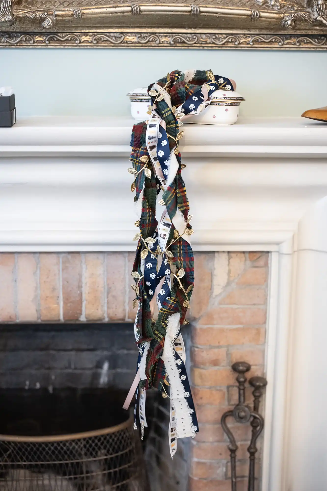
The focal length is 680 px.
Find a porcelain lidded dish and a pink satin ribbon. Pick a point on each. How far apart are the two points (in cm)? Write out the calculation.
Porcelain lidded dish: pixel (219, 109), depth ≈ 206.0 cm
Pink satin ribbon: pixel (132, 390), depth ≈ 216.6 cm
Offset across the image ≈ 91.9 cm
Depth offset = 216.6 - 206.0 = 10.6 cm
Total distance = sqrt(offset across the image^2 + depth offset^2) = sqrt(91.9^2 + 10.6^2) = 92.5 cm
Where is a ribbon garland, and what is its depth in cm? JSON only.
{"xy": [165, 247], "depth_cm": 199.9}
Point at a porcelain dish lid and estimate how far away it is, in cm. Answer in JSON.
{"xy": [227, 96], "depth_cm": 205.5}
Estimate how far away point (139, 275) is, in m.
2.046
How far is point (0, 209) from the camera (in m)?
2.188
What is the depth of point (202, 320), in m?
2.331
